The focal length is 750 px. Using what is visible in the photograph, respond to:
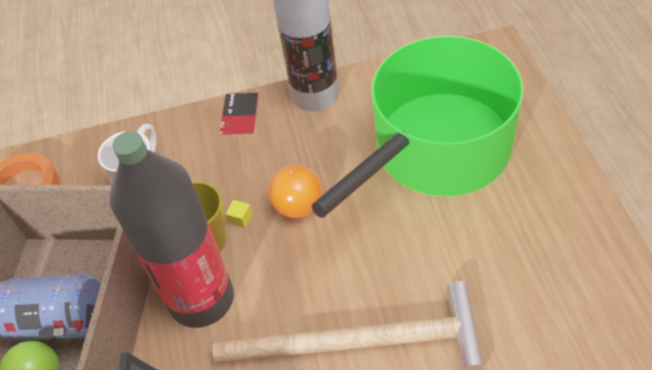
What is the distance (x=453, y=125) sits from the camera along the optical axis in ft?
3.641

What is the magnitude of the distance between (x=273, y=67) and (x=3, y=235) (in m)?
1.532

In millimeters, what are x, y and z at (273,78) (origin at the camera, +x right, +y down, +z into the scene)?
(-168, -340, 2411)

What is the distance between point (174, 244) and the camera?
807 mm

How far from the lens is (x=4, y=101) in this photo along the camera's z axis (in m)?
2.468

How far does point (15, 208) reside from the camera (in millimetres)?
1000

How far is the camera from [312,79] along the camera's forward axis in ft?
3.625

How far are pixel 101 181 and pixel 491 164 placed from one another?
0.566 meters

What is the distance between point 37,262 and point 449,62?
25.48 inches

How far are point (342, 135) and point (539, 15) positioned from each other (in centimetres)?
157.7

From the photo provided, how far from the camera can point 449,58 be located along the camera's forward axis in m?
1.092

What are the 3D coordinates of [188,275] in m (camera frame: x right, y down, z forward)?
(-0.157, 0.103, 0.858)

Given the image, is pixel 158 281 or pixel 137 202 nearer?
pixel 137 202

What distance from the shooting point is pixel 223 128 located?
1.155 metres

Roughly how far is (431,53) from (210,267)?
1.490ft

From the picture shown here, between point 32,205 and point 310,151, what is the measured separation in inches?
15.39

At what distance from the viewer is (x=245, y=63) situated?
2.467m

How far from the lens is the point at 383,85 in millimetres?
1071

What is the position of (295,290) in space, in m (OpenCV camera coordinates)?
(-0.039, 0.136, 0.972)
